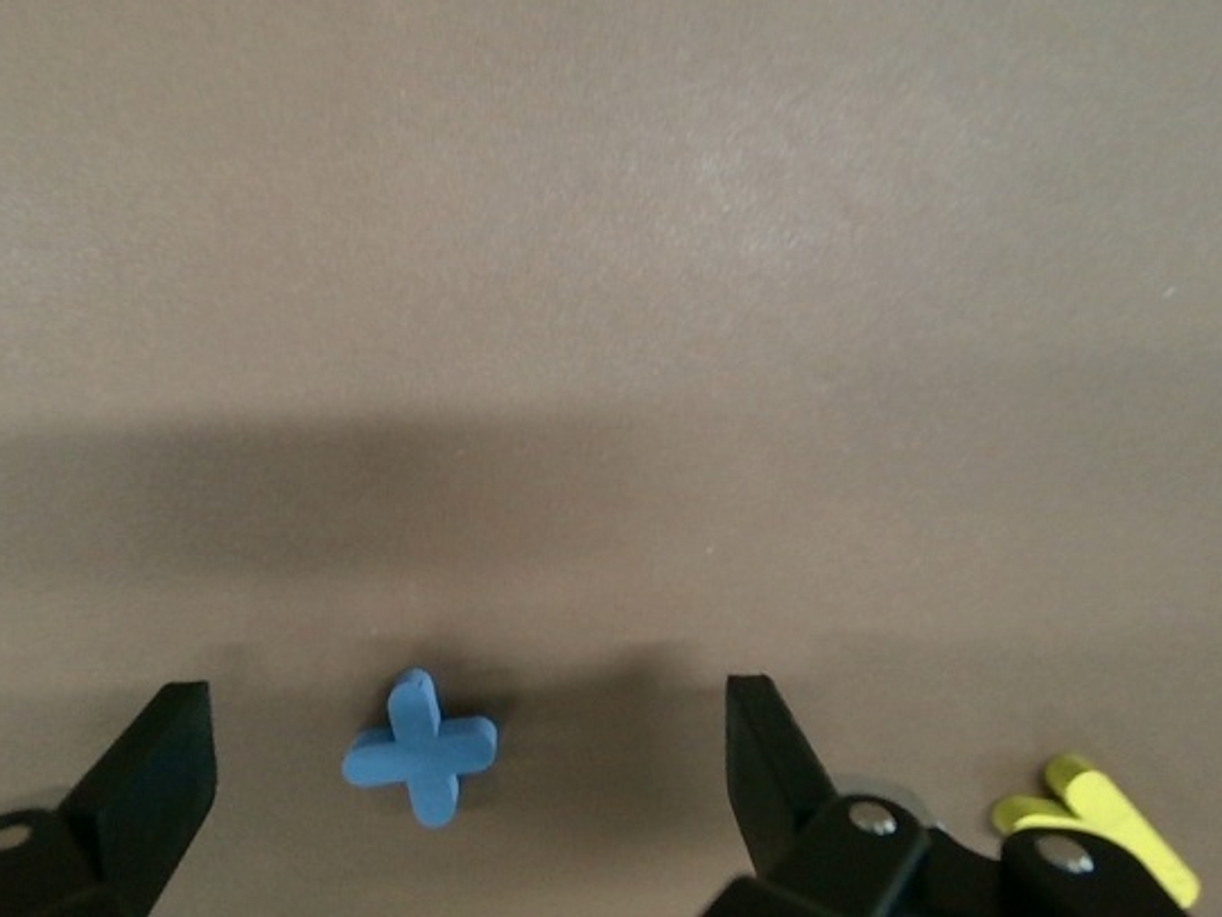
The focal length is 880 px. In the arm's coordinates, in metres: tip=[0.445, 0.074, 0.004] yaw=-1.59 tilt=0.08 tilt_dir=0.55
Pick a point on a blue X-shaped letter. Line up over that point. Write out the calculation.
Blue X-shaped letter: pixel (421, 746)
Going straight down, the gripper lands at: (475, 673)
Offset right in the picture ≈ -0.011 m
Offset up in the picture ≈ -0.012 m
Picture right, in the arm's axes = (cos(yaw), sin(yaw)) = (cos(-1.59), sin(-1.59)) = (-0.019, -1.000)
Picture up, in the arm's axes = (-sin(yaw), cos(yaw)) = (1.000, -0.019)
Move = offset right * picture right + offset up * picture up = -0.011 * (-0.019, -1.000) + (-0.012) * (1.000, -0.019) = (-0.012, 0.011) m
Goal = tip + move = (0.445, 0.074) + (-0.012, 0.011) = (0.433, 0.085) m
Length of the move = sqrt((-0.012)^2 + 0.011^2) = 0.016 m
Lined up before the move (within 0.02 m)? 0.016 < 0.02, so yes
